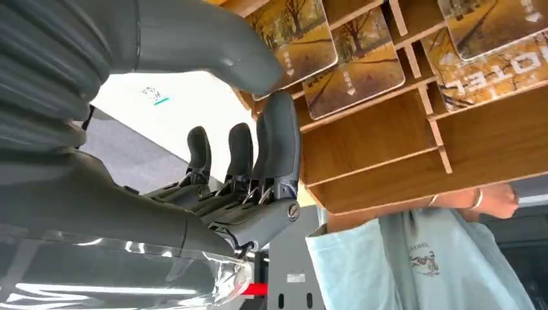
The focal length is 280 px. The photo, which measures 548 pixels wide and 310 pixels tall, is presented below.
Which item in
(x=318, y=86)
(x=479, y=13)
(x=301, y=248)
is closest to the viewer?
(x=479, y=13)

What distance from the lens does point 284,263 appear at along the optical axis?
40.97 inches

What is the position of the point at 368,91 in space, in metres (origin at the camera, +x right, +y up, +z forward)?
(0.052, 0.036, 0.153)

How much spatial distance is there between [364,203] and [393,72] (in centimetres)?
11.5

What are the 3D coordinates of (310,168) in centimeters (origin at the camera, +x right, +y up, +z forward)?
(3.0, -0.9, 23.4)

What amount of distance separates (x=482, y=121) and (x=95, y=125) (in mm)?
1787

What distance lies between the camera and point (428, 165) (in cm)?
20.9

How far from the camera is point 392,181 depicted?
8.64 inches

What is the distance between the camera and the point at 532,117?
186 mm

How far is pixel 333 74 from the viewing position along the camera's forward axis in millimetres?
163

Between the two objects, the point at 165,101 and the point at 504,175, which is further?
the point at 165,101

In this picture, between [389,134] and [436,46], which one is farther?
[389,134]

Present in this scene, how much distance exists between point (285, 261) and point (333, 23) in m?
1.008

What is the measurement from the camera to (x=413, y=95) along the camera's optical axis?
0.207 meters

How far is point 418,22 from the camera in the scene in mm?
142

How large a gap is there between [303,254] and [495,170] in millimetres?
938

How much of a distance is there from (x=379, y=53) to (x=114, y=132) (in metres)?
1.761

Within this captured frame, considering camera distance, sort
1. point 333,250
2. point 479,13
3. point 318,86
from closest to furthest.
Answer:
point 479,13 < point 318,86 < point 333,250

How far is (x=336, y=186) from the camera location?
24.5cm

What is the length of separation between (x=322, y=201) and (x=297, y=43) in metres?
0.137

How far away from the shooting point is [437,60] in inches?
5.92

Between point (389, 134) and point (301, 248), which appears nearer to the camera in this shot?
point (389, 134)

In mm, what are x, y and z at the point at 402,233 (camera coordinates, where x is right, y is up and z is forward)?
(232, -139, 504)
